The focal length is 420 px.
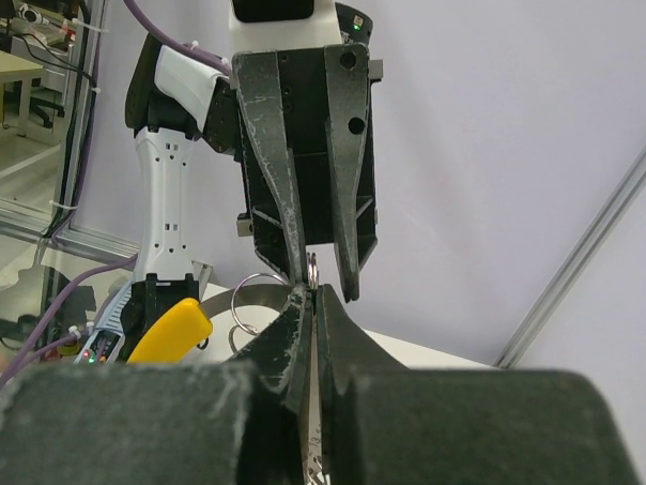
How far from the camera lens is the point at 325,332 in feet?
0.319

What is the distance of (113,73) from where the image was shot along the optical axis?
0.686 m

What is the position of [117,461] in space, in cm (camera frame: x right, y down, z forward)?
(-1.5, 1.6, 3.0)

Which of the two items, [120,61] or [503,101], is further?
[503,101]

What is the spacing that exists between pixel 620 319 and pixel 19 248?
1.118 metres

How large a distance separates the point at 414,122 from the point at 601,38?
0.343m

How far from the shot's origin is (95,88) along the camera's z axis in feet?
2.232

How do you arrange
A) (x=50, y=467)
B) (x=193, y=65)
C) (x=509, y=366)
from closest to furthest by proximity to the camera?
(x=50, y=467)
(x=193, y=65)
(x=509, y=366)

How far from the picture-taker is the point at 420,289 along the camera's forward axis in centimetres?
91.0

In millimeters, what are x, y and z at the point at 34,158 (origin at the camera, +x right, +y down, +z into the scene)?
(-1717, -497, 2441)

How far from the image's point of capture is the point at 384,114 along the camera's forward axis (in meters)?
0.748

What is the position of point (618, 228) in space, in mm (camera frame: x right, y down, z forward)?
(588, -28, 825)

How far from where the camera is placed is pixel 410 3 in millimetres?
676

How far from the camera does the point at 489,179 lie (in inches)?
31.96

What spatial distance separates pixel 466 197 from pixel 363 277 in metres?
0.266

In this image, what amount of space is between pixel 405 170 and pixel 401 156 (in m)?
0.029

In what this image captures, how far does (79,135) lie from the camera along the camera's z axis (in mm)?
705

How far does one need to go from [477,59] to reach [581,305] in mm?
536

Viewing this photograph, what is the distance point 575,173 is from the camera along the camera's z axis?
32.20 inches

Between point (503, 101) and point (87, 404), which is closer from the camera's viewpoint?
point (87, 404)

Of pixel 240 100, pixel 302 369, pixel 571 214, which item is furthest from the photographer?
pixel 571 214

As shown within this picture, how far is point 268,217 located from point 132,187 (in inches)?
25.84

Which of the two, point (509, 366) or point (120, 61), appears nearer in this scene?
point (120, 61)
